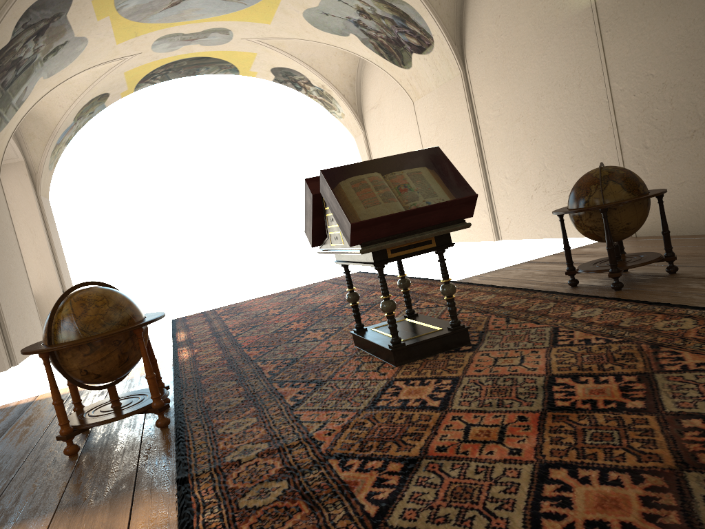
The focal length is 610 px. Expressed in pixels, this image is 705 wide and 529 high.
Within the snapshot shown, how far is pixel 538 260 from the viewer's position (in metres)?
10.4

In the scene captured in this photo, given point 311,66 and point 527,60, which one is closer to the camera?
point 527,60

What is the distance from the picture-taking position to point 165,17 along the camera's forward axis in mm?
15865

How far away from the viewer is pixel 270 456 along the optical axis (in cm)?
419

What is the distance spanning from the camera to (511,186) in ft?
46.4

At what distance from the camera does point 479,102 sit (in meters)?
14.5

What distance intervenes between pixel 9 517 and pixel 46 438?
200 centimetres

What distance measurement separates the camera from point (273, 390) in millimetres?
5843

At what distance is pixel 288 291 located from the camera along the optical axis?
47.0 ft

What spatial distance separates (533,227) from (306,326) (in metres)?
6.94

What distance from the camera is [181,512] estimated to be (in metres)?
3.62

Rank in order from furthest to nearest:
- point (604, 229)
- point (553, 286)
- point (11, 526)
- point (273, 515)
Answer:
point (553, 286) > point (604, 229) > point (11, 526) > point (273, 515)

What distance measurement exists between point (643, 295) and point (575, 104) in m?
6.18

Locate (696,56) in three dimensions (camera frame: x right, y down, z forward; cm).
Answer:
(489, -313, 867)

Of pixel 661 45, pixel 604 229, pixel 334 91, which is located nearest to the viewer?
pixel 604 229

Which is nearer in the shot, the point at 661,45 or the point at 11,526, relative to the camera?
the point at 11,526

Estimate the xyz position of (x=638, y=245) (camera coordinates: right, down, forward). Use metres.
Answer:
(4.52, -0.49, 9.65)

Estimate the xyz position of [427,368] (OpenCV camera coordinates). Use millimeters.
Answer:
(673, 815, 5445)

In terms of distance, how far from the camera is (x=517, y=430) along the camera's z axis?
3.70 m

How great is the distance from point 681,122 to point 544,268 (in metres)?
2.94

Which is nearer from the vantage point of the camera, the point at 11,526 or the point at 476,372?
the point at 11,526

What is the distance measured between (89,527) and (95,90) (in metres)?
17.8

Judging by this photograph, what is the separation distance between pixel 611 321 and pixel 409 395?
215 centimetres
